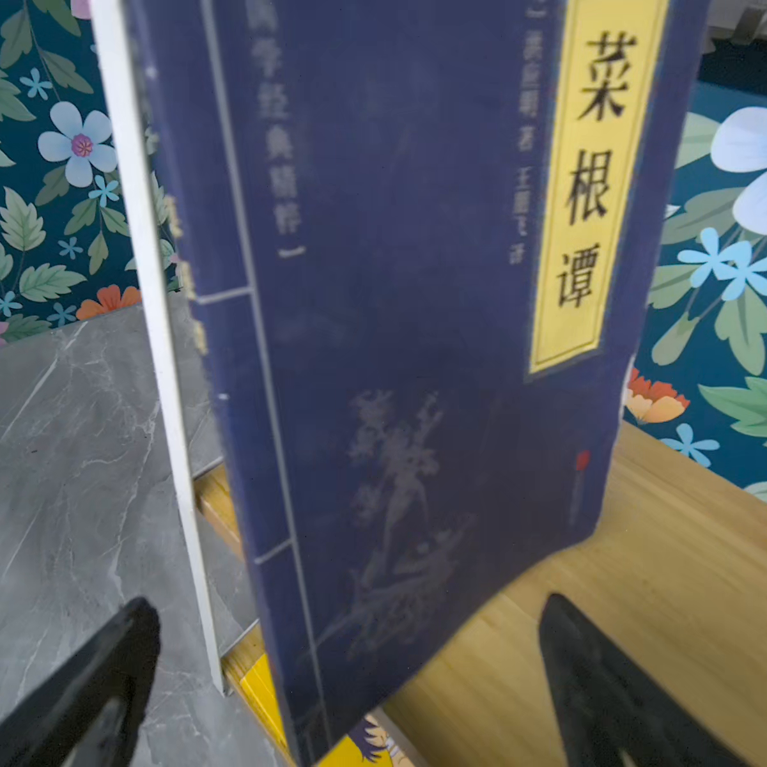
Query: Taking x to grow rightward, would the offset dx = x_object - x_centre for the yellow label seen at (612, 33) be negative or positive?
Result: positive
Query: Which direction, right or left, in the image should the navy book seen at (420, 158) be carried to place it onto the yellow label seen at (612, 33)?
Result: right
